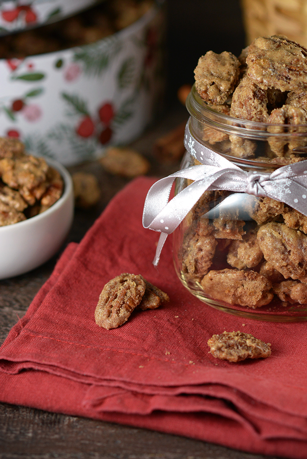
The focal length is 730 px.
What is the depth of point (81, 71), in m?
0.49
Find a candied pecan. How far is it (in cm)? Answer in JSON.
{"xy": [238, 287], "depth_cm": 34.0}
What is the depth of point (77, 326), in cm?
34.9
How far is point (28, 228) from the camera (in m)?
0.38
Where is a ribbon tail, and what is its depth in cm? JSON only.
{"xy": [160, 248], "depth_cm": 37.2}
